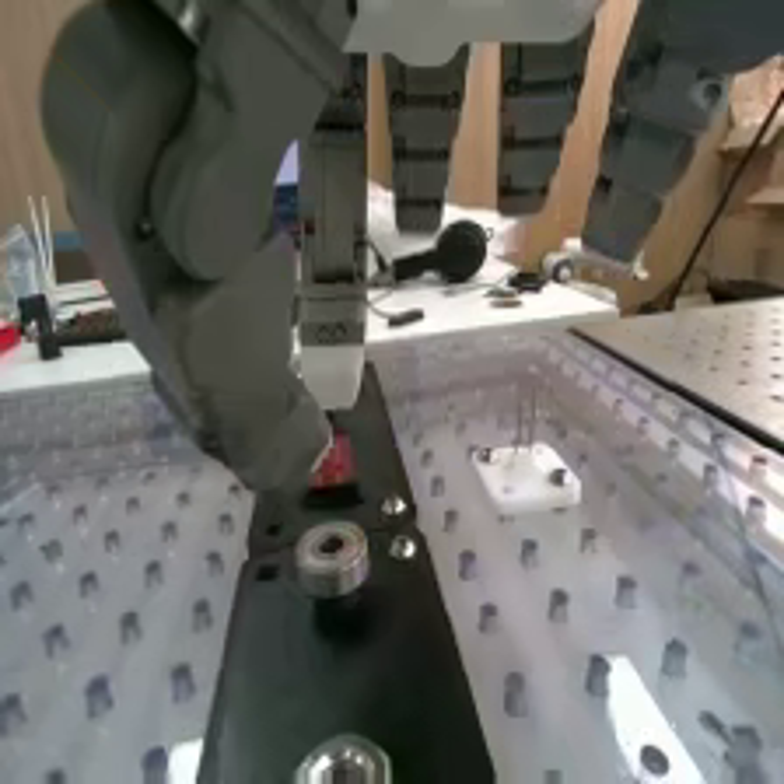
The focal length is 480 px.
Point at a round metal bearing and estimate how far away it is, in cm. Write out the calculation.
Location: (334, 558)
Endpoints: (295, 560), (369, 560)
Apparent size = 369 − 295 = 74 px
True size ≈ 2.3 cm
Distance from the camera = focal length × true size ÷ apparent size = 480 × 2.3 ÷ 74 = 14.9 cm
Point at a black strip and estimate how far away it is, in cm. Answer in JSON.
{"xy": [411, 673], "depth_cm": 13.2}
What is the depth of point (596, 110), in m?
2.53
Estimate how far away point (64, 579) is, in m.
0.19
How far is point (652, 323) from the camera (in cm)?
42.9
